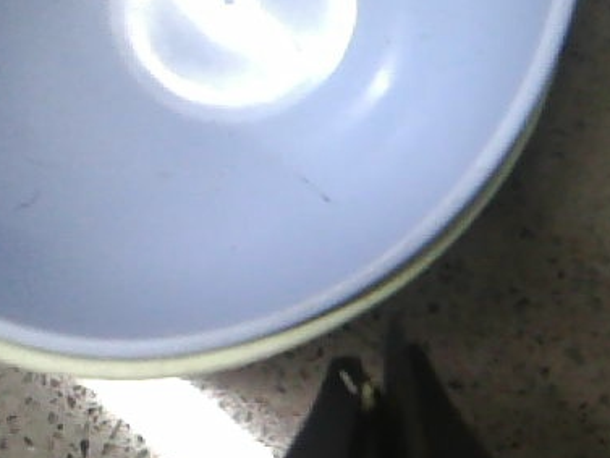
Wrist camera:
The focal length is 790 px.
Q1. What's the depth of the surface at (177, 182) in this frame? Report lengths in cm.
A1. 16.2

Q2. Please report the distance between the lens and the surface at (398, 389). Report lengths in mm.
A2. 100

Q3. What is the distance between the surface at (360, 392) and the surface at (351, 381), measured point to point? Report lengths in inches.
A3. 0.3

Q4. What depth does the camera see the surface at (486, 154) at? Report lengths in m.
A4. 0.108

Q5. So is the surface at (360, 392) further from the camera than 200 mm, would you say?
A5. no

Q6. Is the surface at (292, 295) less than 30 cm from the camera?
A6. yes

